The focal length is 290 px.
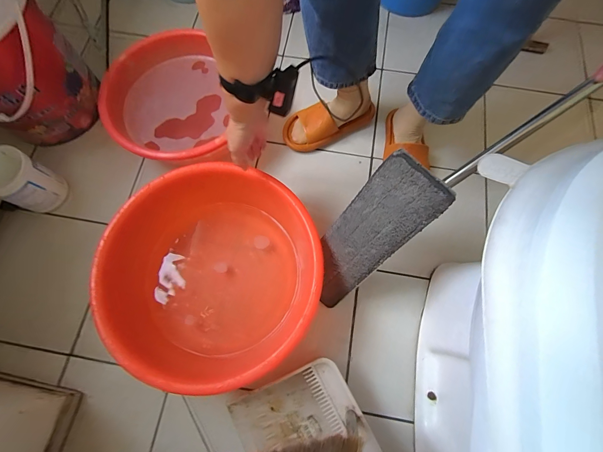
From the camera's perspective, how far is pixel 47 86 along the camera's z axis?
668 millimetres

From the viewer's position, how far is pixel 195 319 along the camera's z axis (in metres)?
0.646

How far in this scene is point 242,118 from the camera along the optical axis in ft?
1.559

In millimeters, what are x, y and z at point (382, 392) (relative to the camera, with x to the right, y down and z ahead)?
(177, 364, 640)

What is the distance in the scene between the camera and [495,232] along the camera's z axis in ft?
1.056

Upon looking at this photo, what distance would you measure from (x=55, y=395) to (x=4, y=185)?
44.2 centimetres

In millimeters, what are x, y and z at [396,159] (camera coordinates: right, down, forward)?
(149, -105, 462)

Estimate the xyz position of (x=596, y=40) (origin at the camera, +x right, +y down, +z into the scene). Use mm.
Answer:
(980, -618, 975)

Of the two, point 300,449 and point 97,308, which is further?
point 97,308

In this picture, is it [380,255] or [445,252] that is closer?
[380,255]

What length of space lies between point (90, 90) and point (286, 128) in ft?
1.743

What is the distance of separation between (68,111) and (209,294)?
596 mm

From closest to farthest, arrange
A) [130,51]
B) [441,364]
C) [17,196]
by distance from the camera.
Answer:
[441,364] → [17,196] → [130,51]

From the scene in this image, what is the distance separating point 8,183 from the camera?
0.615 meters

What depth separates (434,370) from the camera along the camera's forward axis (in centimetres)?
60.7

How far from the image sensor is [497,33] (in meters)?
0.441

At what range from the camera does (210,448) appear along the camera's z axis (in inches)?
23.70

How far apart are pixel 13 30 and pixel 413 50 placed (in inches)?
39.16

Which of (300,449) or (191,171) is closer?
(300,449)

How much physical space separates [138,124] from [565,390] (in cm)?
90.8

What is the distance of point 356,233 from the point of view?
21.63 inches

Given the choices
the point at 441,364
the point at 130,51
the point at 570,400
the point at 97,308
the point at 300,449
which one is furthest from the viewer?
the point at 130,51

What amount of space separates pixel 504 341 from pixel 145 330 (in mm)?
577
